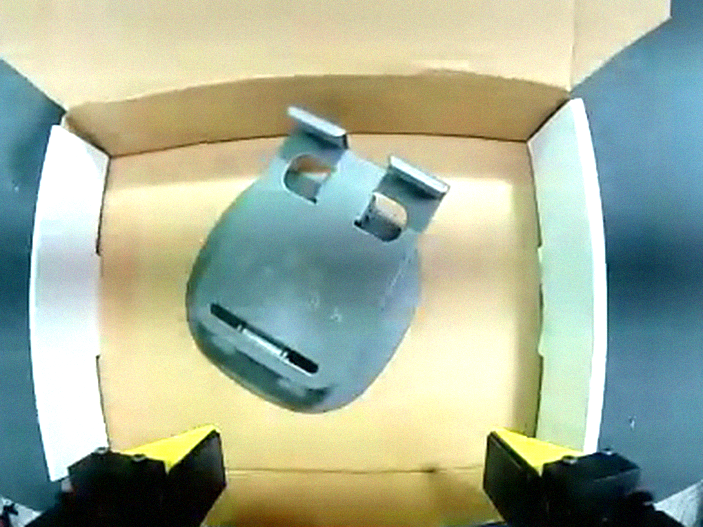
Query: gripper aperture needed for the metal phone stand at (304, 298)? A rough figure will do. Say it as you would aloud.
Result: Eight centimetres.
